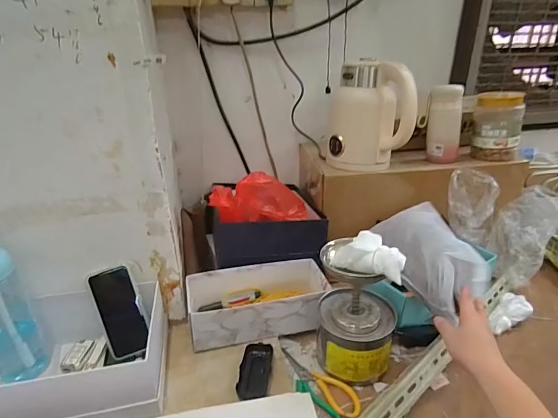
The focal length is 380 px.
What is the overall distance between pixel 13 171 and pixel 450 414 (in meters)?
0.792

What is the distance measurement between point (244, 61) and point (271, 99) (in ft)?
0.383

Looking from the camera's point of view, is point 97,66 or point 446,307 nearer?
point 97,66

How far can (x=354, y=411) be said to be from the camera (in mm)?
607

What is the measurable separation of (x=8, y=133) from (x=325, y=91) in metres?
0.686

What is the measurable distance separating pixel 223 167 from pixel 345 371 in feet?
1.910

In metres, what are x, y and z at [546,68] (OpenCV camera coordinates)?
(0.805, -0.424, 1.135)

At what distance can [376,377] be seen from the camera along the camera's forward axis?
2.172 ft

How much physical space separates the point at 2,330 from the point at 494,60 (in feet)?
4.432

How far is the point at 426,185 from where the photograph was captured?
0.948 m

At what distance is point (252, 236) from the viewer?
81.8 cm

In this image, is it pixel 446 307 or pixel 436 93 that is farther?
pixel 436 93

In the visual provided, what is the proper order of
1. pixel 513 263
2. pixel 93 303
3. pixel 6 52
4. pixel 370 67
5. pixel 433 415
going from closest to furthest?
pixel 6 52 < pixel 433 415 < pixel 93 303 < pixel 370 67 < pixel 513 263

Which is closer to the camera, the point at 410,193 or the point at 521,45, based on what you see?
the point at 410,193

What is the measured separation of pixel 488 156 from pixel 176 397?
0.844 metres

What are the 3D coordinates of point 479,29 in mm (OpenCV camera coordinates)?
(519, -465, 978)

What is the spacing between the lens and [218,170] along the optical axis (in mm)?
993

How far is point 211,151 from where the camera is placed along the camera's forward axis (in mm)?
966

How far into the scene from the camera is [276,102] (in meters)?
0.977

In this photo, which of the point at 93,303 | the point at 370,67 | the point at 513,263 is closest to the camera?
the point at 93,303

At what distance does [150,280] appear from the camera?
724 millimetres

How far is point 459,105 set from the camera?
85.5 centimetres

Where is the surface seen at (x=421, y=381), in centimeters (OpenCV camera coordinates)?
(22.4, 27.2, 59.5)
